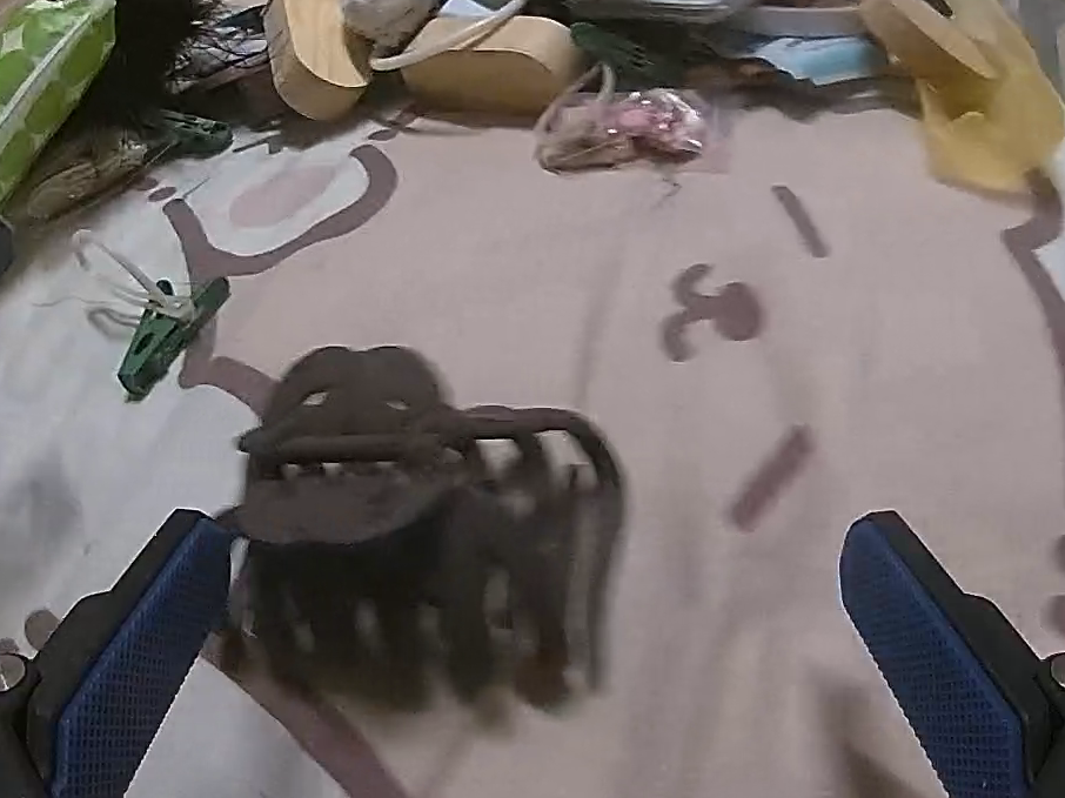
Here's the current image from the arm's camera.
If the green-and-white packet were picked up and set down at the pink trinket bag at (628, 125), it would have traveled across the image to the right.
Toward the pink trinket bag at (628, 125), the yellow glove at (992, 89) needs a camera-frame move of 147 millimetres to the left, 18 millimetres down and 27 millimetres forward.
